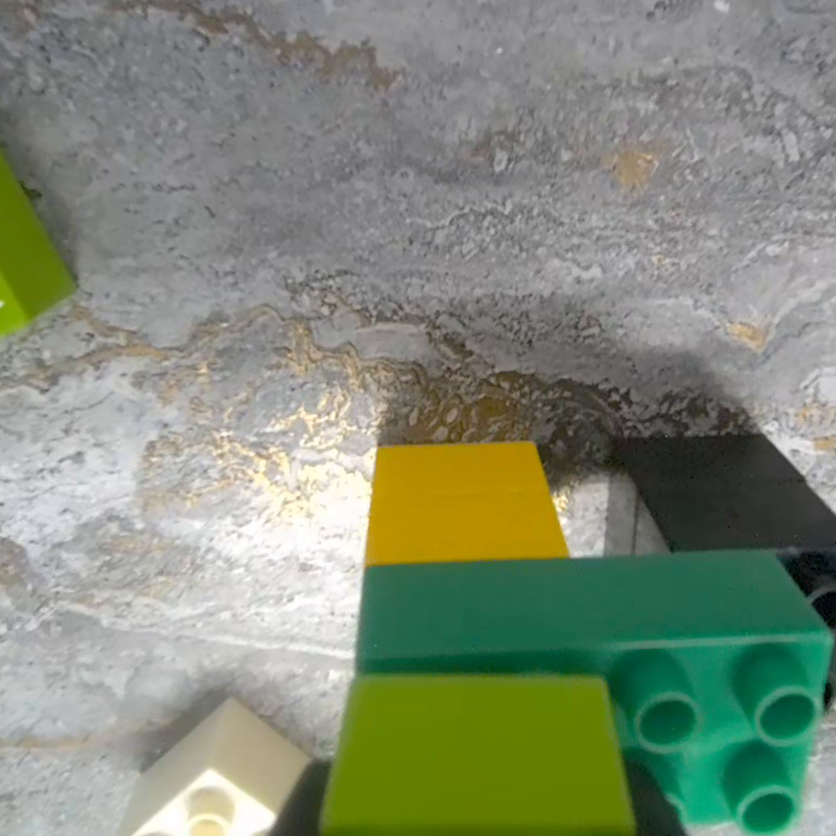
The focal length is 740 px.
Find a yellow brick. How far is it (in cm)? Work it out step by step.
Location: (459, 504)
Edge pixels: (369, 507), (553, 498)
Size in the image = √((553 - 369)² + (507 - 498)²) = 184 px
True size ≈ 3.0 cm
Distance = focal length · true size / size in the image = 740 · 3.0 / 184 = 12.1 cm
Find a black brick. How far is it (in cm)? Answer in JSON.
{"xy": [729, 491], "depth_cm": 13.1}
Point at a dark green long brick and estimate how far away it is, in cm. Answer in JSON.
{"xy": [698, 670], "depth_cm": 8.8}
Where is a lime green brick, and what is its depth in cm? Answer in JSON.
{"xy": [477, 791], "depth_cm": 7.1}
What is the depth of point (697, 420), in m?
0.146
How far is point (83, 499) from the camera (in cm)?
14.5
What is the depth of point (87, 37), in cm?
11.7
